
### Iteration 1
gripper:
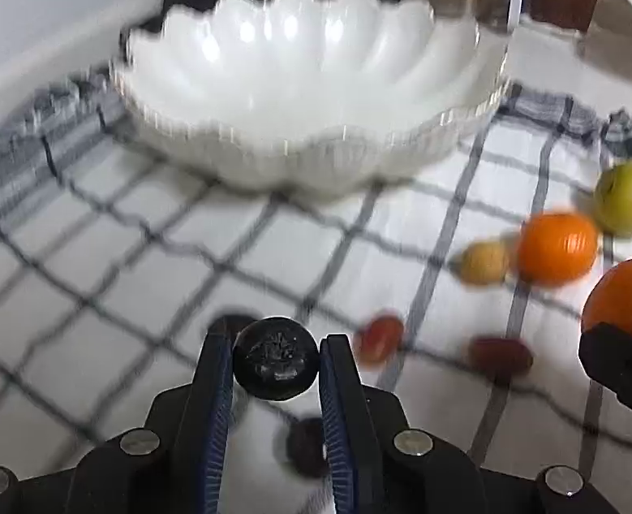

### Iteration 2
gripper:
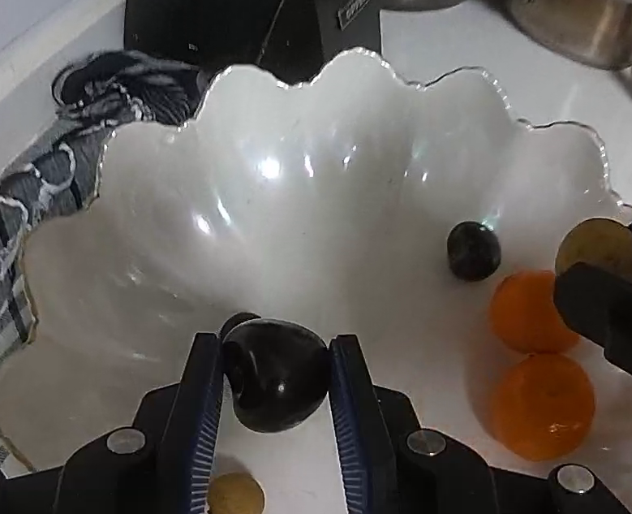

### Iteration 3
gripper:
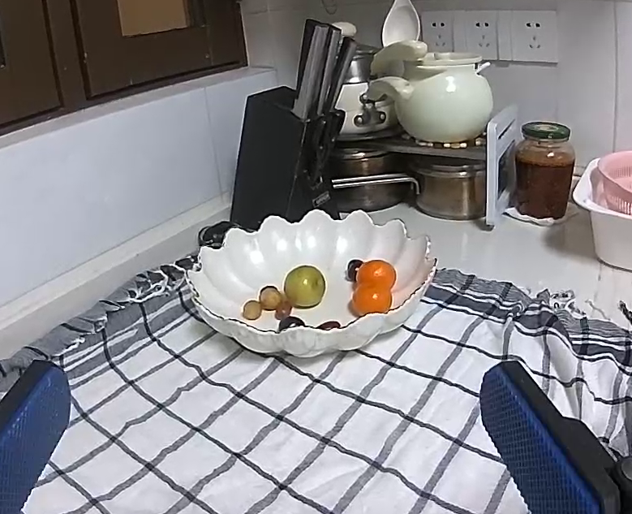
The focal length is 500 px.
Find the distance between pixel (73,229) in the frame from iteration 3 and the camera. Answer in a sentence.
The distance between the camera and pixel (73,229) in the frame from iteration 3 comes out to 60.3 cm.
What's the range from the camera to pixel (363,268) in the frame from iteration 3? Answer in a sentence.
The camera sees pixel (363,268) in the frame from iteration 3 at a depth of 58.8 cm.
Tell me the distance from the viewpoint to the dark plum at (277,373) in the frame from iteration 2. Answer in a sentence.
Looking through the camera, the dark plum at (277,373) in the frame from iteration 2 is about 11.5 cm away.
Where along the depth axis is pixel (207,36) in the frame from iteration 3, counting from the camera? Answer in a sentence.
From where the picture was taken, pixel (207,36) in the frame from iteration 3 is about 80.6 cm away.
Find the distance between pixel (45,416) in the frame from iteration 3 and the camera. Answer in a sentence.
Pixel (45,416) in the frame from iteration 3 has a depth from the camera of 9.3 cm.
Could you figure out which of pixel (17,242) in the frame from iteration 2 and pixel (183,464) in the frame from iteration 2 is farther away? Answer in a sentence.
Checking pixel (17,242) in the frame from iteration 2 against pixel (183,464) in the frame from iteration 2, the farther from the camera turns out to be pixel (17,242) in the frame from iteration 2.
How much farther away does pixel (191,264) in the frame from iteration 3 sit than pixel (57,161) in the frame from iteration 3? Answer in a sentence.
The front-to-back separation from pixel (57,161) in the frame from iteration 3 back to pixel (191,264) in the frame from iteration 3 is 15.0 cm.
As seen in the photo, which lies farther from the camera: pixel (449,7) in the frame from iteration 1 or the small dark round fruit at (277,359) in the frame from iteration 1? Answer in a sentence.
From the camera's viewpoint, the farther of pixel (449,7) in the frame from iteration 1 and the small dark round fruit at (277,359) in the frame from iteration 1 is pixel (449,7) in the frame from iteration 1.
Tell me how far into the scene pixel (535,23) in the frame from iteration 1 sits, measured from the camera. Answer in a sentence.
The depth of pixel (535,23) in the frame from iteration 1 is 56.6 cm.
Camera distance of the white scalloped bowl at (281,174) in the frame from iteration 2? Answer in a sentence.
The white scalloped bowl at (281,174) in the frame from iteration 2 is at a depth of 23.8 cm.
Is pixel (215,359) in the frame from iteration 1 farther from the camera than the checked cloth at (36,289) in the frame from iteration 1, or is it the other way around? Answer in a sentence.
Between pixel (215,359) in the frame from iteration 1 and the checked cloth at (36,289) in the frame from iteration 1, the object deeper in the scene is the checked cloth at (36,289) in the frame from iteration 1.
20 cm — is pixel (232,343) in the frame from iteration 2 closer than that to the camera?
Yes
